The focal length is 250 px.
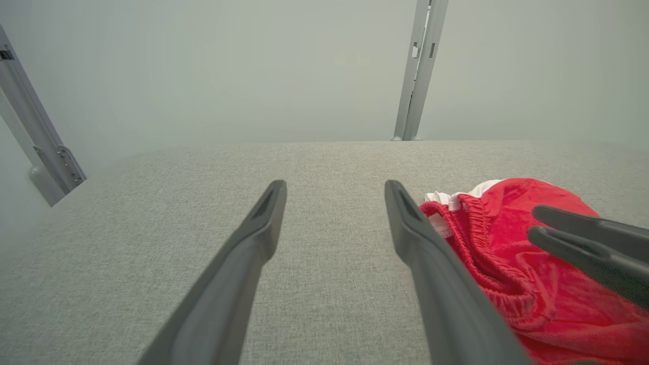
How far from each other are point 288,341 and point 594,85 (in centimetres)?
103.0

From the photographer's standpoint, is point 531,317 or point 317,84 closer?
point 531,317

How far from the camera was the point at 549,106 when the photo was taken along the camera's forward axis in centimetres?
71.6

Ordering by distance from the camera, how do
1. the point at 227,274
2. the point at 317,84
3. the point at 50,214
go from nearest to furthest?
the point at 227,274 → the point at 50,214 → the point at 317,84

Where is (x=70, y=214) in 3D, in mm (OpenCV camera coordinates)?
(-301, 49, 280)

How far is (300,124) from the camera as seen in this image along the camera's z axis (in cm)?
70.9

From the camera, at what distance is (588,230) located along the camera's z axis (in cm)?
14.5

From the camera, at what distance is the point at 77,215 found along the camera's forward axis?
0.276 meters

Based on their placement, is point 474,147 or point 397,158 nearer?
point 397,158

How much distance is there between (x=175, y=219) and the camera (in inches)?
10.24

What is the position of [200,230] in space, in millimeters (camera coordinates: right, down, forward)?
(-124, 57, 247)

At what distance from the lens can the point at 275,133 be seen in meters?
0.719

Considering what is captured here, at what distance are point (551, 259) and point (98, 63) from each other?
88.6 centimetres

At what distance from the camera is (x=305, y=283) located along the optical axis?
201 mm

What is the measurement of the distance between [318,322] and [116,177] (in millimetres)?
353

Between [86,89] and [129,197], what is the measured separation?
54.2 centimetres

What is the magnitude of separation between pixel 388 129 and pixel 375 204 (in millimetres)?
506

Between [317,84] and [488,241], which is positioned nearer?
[488,241]

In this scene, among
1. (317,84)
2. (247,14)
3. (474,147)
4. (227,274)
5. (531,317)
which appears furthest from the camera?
(317,84)

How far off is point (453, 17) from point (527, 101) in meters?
0.345

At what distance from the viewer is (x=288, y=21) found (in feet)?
1.873

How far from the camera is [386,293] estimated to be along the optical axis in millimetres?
194

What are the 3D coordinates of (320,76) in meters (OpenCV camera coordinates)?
(-0.012, -0.251, 0.643)
